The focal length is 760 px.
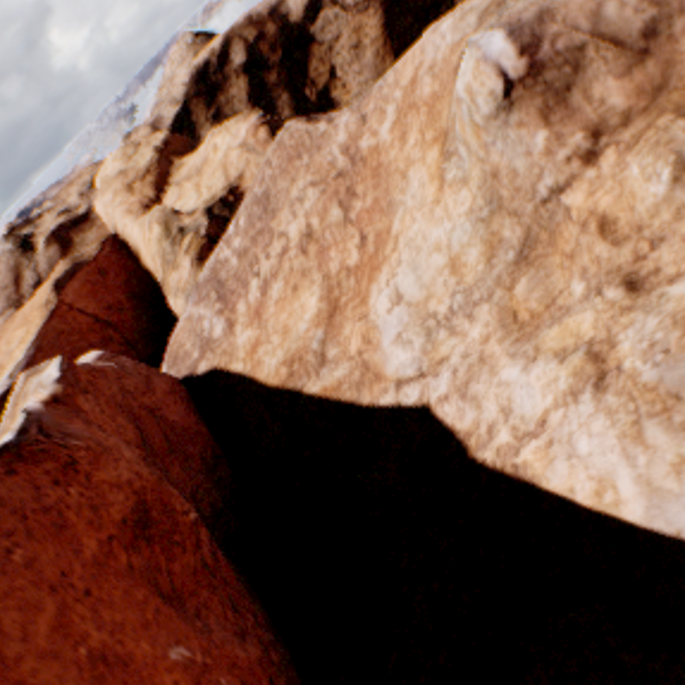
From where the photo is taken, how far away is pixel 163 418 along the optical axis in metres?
20.9

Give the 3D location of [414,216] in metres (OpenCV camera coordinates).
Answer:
(1.87, -3.04, 20.01)

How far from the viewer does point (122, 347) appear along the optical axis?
1410 inches

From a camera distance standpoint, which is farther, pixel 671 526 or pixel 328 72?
pixel 328 72

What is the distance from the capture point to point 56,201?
230 ft

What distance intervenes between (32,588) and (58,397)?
799 centimetres

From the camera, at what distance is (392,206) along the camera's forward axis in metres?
20.9

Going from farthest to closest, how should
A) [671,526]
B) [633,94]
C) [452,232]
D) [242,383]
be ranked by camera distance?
[242,383]
[452,232]
[633,94]
[671,526]

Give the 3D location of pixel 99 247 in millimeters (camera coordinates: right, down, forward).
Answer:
(-11448, -4204, 38410)

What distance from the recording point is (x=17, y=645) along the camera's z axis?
23.2 ft

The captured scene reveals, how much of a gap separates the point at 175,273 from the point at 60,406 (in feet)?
63.6

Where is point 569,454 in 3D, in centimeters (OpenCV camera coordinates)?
(389, 194, 1269)

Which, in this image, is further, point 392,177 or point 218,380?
point 218,380

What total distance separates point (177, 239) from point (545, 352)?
22.7 meters

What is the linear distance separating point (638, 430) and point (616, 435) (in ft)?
1.21

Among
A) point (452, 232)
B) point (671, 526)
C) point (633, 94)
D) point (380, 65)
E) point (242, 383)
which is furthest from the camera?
point (380, 65)

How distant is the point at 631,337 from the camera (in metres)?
13.0

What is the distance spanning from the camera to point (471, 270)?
58.4 feet

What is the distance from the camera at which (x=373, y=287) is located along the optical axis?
20.7 m

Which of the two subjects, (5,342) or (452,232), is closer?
(452,232)

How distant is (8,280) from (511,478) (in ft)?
154

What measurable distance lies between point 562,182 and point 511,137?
1550 mm

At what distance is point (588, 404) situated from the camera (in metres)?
12.9
